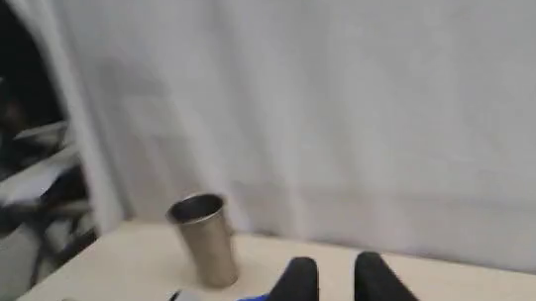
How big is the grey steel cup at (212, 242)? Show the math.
True size: about 15.6 cm
Endpoints: (189, 196), (232, 282)
Size in pixels = sqrt((232 - 189)^2 + (282 - 196)^2) = 96 px
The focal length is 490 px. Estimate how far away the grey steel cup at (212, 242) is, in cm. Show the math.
Depth = focal length * true size / size in pixels = 490 * 15.6 / 96 = 79.6 cm
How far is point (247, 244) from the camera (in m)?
0.89
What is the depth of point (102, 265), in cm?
90.0
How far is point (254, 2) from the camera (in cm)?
68.0
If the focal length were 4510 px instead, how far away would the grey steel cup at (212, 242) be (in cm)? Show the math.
Depth = focal length * true size / size in pixels = 4510 * 15.6 / 96 = 732.9 cm
